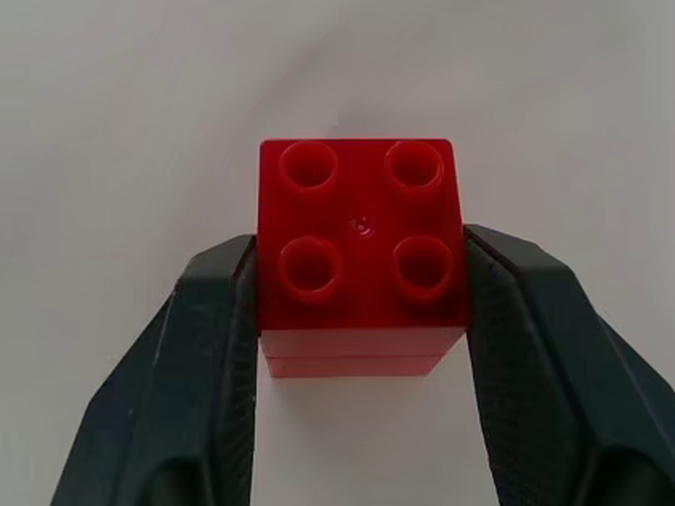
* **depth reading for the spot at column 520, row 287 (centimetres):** 7.3
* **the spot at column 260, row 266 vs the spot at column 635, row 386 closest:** spot at column 635, row 386
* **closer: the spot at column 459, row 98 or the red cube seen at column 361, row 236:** red cube seen at column 361, row 236
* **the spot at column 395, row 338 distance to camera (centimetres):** 9.2
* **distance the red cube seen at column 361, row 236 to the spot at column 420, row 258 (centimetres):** 0.9
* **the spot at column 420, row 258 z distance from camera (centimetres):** 9.0
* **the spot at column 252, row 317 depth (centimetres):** 8.3
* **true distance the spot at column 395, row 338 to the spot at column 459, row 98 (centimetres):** 7.5
